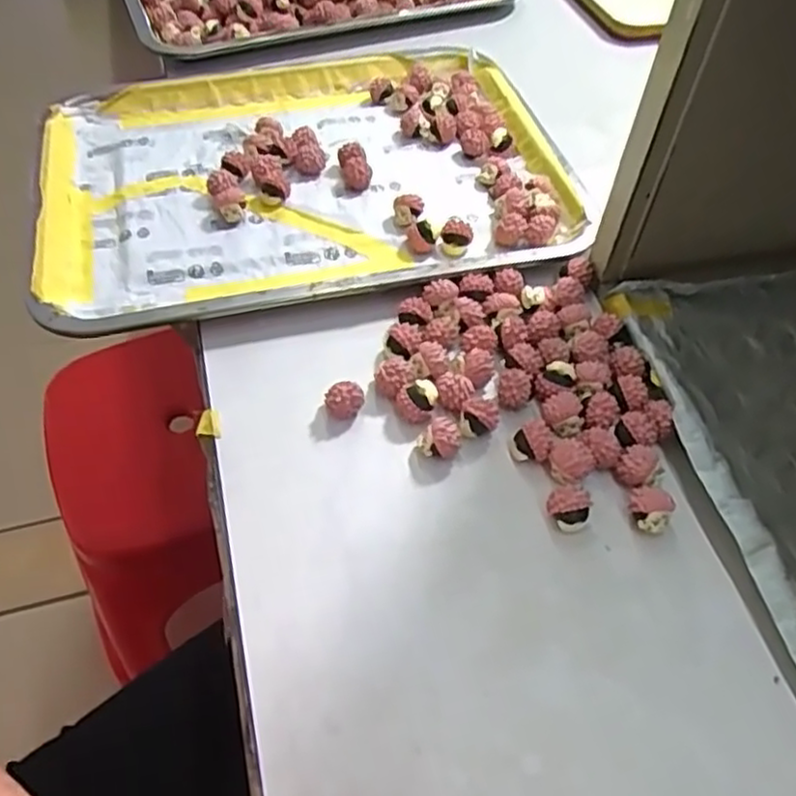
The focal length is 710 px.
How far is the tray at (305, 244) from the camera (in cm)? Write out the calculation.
Opposite edges: (28, 281), (583, 188)
Real size ≈ 39.5 cm
Size in the image = √((583 − 28)² + (281 − 188)²) = 563 px
Depth = focal length × real size ÷ size in the image = 710 × 39.5 ÷ 563 = 49.8 cm
